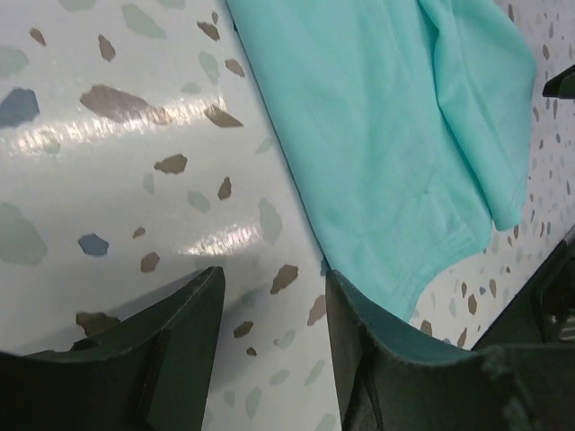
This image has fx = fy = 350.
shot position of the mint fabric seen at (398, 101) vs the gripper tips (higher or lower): higher
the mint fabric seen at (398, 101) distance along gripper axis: 12.7 centimetres
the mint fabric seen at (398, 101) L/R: right
